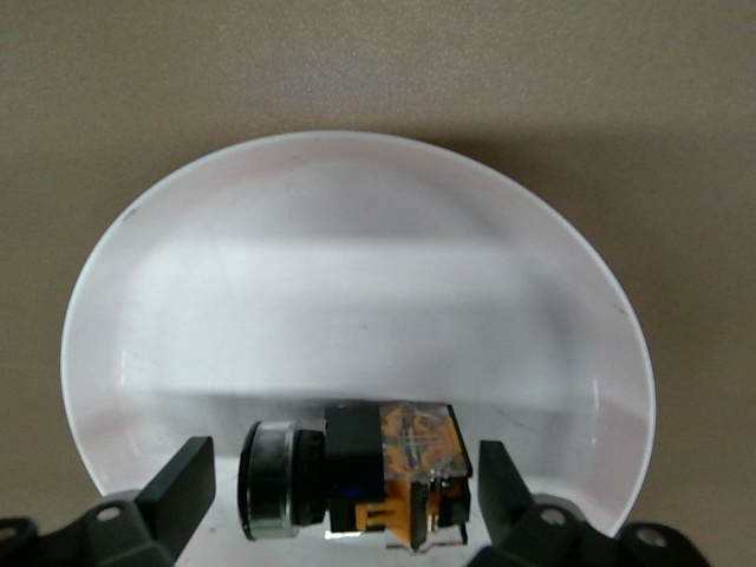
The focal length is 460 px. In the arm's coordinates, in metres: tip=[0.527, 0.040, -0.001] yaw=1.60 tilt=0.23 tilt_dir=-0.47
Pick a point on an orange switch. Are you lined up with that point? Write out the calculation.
Orange switch: pixel (378, 480)
Going straight down, the gripper lands at: (350, 451)
Offset right in the image: about 0.013 m
Offset up in the image: about 0.015 m, ignoring height (the point only appears below the landing spot because of the viewpoint)
Image right, in the arm's axes = (cos(yaw), sin(yaw)) = (cos(1.60), sin(1.60)) = (-0.029, 1.000)
Image up, in the arm's axes = (-sin(yaw), cos(yaw)) = (-1.000, -0.029)
Move = offset right * image right + offset up * image up = 0.013 * (-0.029, 1.000) + 0.015 * (-1.000, -0.029) = (-0.015, 0.013) m
Goal = tip + move = (0.527, 0.040) + (-0.015, 0.013) = (0.512, 0.053) m
Distance to move = sqrt((-0.015)^2 + 0.013^2) = 0.01985 m
Lined up (within 0.02 m)? 0.01985 < 0.02, so yes
